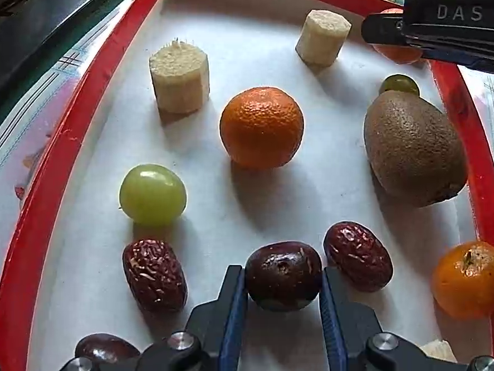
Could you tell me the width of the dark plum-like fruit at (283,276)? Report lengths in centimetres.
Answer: Somewhere near 3 cm.
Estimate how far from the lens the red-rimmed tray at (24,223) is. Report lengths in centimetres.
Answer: About 9 cm.
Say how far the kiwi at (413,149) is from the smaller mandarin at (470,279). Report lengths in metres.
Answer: Best guess: 0.06 m.
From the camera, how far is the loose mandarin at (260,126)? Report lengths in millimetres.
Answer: It's 133 mm away.
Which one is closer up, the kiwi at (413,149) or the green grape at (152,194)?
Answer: The green grape is closest.
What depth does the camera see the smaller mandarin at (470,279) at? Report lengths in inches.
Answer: 5 in from the camera.
